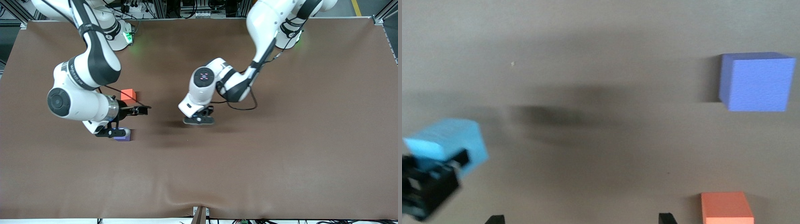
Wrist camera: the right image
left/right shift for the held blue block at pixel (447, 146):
left by 176 millimetres
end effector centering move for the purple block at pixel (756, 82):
right by 189 millimetres, up by 91 millimetres
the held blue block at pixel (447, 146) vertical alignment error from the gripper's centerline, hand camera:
up by 14 millimetres
